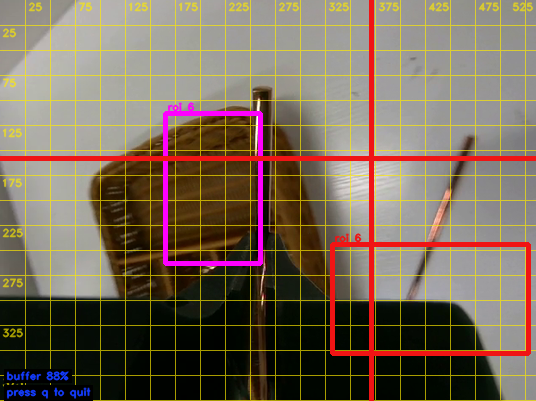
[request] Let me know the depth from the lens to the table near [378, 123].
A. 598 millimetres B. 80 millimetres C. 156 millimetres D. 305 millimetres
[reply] D. 305 millimetres
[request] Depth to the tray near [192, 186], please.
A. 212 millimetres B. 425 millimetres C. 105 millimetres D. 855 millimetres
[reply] B. 425 millimetres
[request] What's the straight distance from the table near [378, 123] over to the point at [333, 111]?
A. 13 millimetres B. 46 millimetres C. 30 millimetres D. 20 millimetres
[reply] B. 46 millimetres
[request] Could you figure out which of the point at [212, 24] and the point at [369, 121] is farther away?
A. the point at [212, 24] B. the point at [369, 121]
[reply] A. the point at [212, 24]
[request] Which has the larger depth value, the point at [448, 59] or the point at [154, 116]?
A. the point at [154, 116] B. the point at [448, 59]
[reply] A. the point at [154, 116]
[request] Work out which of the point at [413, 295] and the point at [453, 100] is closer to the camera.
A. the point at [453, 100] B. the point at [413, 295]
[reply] A. the point at [453, 100]
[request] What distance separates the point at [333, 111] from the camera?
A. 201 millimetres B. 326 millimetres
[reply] B. 326 millimetres
